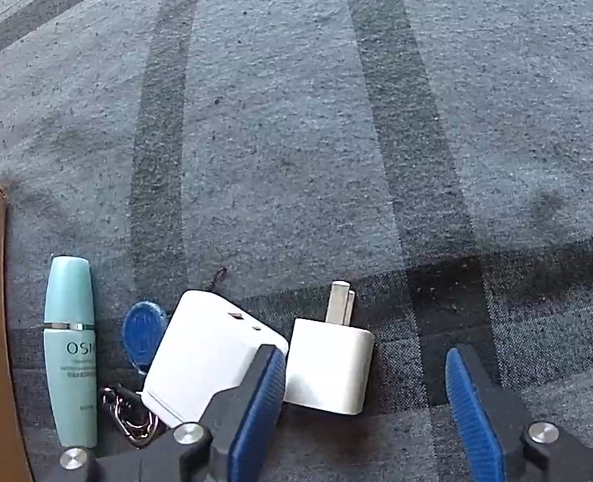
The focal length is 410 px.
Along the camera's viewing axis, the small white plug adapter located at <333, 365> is 13 cm out.
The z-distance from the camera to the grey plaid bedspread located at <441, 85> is 16 cm.
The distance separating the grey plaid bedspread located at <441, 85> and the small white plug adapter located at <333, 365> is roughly 12 cm.
